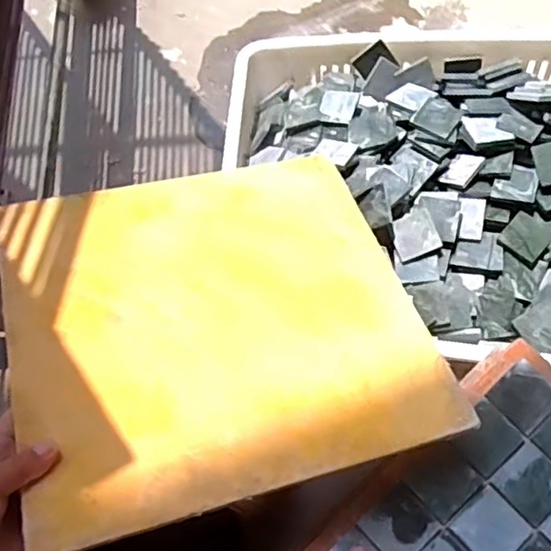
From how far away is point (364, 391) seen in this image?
471 mm

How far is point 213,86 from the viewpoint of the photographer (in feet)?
3.55

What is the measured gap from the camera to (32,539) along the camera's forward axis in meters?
0.38

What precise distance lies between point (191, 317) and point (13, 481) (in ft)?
0.59

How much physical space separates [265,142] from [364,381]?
42.3 centimetres

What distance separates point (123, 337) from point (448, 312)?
367 mm

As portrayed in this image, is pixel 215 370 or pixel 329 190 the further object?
pixel 329 190

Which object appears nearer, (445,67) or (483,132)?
(483,132)

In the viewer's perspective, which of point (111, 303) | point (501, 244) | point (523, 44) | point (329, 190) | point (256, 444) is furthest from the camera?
point (523, 44)

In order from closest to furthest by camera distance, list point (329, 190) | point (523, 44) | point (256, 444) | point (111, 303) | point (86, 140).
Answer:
point (256, 444), point (111, 303), point (329, 190), point (523, 44), point (86, 140)

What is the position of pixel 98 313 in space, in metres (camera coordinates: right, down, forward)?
(-0.144, 0.031, 0.497)

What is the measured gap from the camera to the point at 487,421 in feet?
1.67

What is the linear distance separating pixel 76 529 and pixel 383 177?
49.8 centimetres

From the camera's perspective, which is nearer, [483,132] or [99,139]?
[483,132]

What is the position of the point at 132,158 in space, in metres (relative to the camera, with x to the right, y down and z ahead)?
(-0.233, -0.190, 1.017)

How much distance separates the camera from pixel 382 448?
1.463 feet

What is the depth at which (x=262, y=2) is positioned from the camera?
1.14 meters

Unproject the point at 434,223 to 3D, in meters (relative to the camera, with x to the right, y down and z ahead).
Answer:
(0.182, -0.059, 0.696)

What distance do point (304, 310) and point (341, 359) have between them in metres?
0.06

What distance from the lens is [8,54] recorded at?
0.85 m

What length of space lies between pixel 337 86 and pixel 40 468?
0.63 meters

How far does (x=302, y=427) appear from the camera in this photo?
448 millimetres

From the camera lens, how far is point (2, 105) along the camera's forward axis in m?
0.81
